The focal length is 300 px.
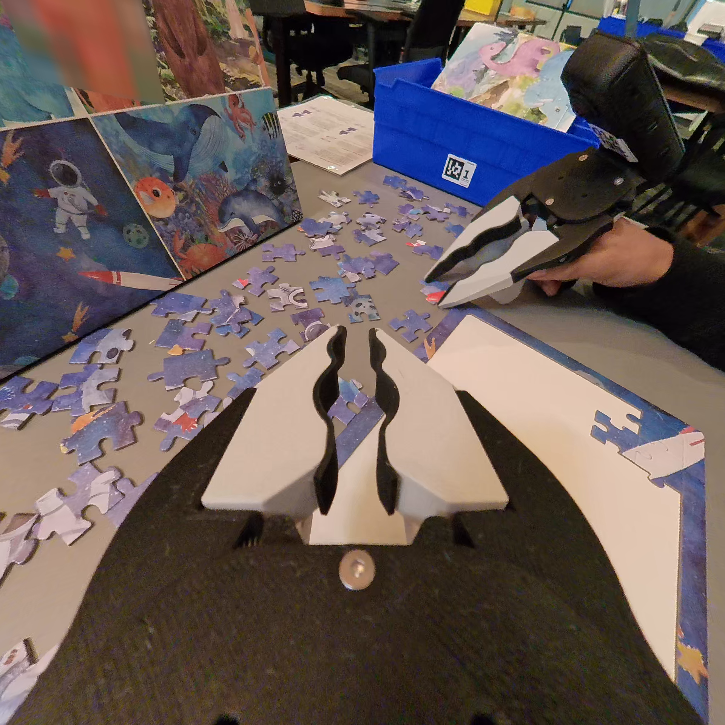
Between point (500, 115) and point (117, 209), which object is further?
point (500, 115)

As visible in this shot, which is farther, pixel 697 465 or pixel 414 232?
pixel 414 232

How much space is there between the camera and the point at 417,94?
1.220 ft

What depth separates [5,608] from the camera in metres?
0.13

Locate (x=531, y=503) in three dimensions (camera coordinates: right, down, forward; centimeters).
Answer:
(3.6, 3.0, 6.4)

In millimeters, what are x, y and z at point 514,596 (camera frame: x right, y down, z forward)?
(24, 36, 47)

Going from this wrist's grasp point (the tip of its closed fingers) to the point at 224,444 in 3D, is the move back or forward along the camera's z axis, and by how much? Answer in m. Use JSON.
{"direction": "back", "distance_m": 0.076}

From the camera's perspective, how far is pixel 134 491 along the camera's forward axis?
162 millimetres

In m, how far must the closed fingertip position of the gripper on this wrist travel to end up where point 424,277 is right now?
0.18

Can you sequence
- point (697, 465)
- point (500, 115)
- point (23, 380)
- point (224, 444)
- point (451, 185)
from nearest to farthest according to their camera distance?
point (224, 444) → point (23, 380) → point (697, 465) → point (500, 115) → point (451, 185)

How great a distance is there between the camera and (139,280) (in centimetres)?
22.8

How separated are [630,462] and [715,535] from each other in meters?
0.06

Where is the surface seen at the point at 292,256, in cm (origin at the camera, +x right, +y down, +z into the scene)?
(-6.9, -10.4, 29.9)

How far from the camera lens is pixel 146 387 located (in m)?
0.20

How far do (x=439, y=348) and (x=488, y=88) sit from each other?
0.47 meters

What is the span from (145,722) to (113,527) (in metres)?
0.16

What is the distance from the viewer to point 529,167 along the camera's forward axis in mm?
363

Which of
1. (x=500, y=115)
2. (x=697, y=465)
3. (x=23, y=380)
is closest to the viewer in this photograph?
(x=23, y=380)

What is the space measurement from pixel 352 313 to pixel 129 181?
0.592 ft

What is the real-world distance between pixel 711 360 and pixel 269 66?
4.17m

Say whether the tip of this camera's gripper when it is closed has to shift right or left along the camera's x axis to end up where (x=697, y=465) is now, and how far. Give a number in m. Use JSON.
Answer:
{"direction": "right", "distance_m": 0.242}

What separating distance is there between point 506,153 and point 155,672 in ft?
1.58

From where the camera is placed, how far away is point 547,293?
1.012 ft

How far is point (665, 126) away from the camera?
0.630 ft

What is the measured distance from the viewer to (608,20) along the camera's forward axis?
1.59m

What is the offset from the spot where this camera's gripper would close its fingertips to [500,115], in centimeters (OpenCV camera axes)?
(15.6, -26.4, 19.0)

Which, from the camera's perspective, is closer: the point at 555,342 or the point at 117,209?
the point at 117,209
